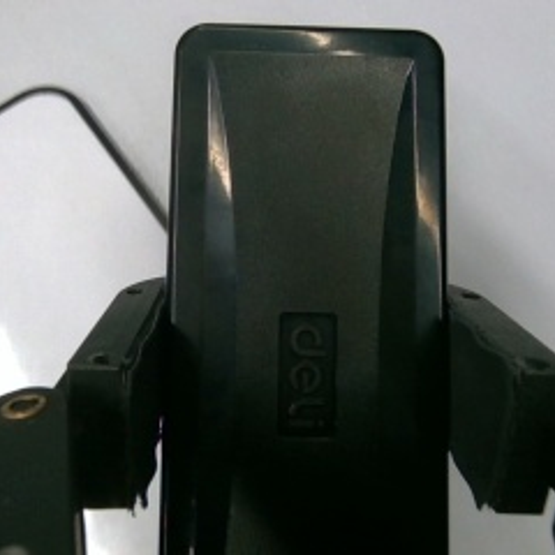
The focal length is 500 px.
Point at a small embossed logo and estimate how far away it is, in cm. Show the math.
Pixel: (308, 329)
Edge pixels: (306, 313), (306, 435)
Span in pixels = 435 − 313 = 122 px
Real span ≈ 1.8 cm
Distance = focal length × real span / span in pixels = 500 × 1.8 / 122 = 7.4 cm
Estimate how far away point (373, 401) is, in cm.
7.4
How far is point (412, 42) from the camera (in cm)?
7.9
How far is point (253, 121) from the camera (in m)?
0.079
